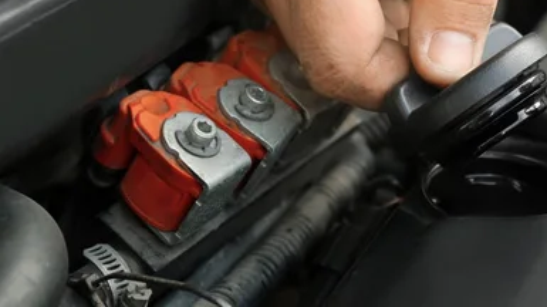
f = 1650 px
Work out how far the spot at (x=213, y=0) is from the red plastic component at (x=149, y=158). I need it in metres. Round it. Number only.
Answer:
0.07
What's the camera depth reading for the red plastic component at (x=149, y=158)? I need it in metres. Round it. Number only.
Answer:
0.46
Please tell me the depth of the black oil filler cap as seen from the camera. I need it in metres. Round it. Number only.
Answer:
0.45
